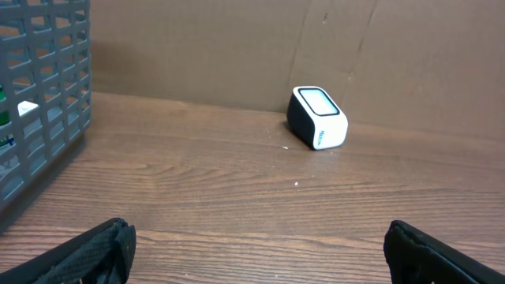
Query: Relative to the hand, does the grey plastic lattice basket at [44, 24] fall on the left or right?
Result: left
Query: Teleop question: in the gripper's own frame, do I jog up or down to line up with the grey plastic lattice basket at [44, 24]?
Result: up
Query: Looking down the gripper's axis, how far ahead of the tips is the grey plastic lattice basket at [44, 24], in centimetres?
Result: roughly 19.5 centimetres
